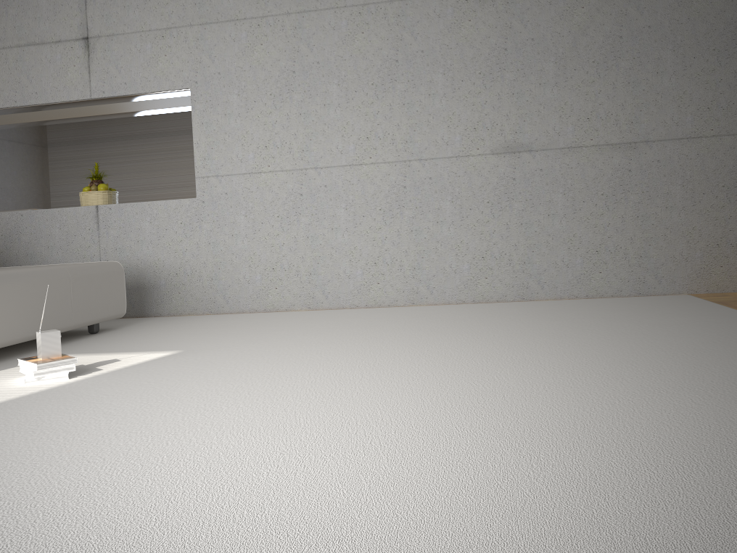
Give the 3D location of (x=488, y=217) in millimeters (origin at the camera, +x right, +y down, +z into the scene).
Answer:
(961, -475, 5112)

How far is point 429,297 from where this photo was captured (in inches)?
206

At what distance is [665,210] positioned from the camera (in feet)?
16.0

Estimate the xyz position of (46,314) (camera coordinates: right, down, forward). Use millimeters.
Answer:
(-2037, 237, 4084)

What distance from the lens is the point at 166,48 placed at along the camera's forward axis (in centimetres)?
545

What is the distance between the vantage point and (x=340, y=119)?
5.25 m

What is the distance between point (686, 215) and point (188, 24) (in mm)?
4376

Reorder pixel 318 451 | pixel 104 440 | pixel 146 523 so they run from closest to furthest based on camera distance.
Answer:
1. pixel 146 523
2. pixel 318 451
3. pixel 104 440

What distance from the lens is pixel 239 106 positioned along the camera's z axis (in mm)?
5386

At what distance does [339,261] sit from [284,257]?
18.8 inches

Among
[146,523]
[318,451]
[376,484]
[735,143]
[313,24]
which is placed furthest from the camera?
[313,24]

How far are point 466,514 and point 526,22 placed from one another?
14.6 feet

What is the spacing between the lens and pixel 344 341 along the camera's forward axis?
3731mm

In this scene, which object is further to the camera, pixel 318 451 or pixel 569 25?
pixel 569 25

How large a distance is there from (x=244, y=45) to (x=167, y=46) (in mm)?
695

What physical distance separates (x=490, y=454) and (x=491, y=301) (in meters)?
3.48

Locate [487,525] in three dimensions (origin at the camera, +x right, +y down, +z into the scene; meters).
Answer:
(0.24, 0.51, 1.36)

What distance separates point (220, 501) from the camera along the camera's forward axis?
1560 millimetres

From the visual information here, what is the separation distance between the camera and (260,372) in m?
3.01

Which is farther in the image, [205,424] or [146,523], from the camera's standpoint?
[205,424]

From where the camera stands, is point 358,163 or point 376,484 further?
point 358,163

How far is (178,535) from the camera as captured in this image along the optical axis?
140 centimetres

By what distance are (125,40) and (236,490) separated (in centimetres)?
503
